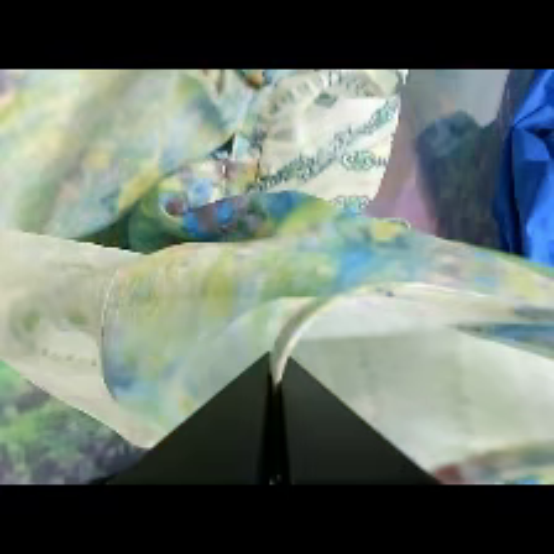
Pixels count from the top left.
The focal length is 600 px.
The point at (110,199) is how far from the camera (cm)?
27.8cm
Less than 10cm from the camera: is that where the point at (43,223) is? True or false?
false
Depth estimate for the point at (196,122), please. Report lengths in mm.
307mm
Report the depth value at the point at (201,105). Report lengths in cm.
30.7cm
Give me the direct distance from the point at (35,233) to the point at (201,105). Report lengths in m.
0.111m
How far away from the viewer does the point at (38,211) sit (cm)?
25.3cm
